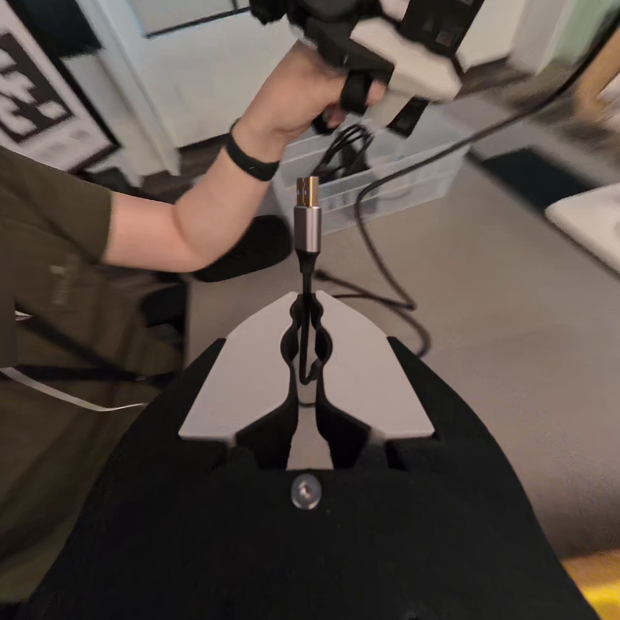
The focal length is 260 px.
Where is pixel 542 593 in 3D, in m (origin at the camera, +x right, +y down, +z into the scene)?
(0.035, 0.043, 0.039)

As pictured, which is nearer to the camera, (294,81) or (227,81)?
(294,81)

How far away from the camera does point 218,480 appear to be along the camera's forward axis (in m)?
0.052

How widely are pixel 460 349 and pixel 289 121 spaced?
1.023ft

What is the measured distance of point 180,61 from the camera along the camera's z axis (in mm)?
2030

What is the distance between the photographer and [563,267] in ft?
1.146

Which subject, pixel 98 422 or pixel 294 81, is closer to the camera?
pixel 294 81

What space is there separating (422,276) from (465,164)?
30.4 cm

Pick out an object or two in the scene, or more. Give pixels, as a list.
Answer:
- thin black usb cable [306, 322]

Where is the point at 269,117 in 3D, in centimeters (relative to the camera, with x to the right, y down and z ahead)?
(-4.0, -19.1, 25.7)

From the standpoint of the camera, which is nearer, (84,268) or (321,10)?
(321,10)

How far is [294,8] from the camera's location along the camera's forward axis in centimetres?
19.2

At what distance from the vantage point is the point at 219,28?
1940 mm

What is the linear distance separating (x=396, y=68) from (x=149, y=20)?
2802 mm

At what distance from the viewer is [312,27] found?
0.621ft

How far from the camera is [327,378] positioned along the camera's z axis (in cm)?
8.0

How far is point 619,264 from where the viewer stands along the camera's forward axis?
0.332 meters

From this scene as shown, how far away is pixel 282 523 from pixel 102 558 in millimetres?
29
